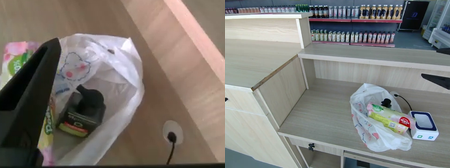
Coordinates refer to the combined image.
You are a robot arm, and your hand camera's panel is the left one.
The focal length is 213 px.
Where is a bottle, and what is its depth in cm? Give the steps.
Location: (81, 111)
Endpoints: (66, 104), (102, 121)
Apparent span = sqrt((102 - 66)^2 + (121 - 104)^2) = 40 px
Physical span ≈ 6.0 cm
Depth = focal length * physical span / apparent span = 213 * 6.0 / 40 = 31.9 cm
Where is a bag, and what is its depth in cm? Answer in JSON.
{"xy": [108, 68], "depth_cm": 47.7}
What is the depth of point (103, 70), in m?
0.48
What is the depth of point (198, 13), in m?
0.30
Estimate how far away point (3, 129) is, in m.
0.07
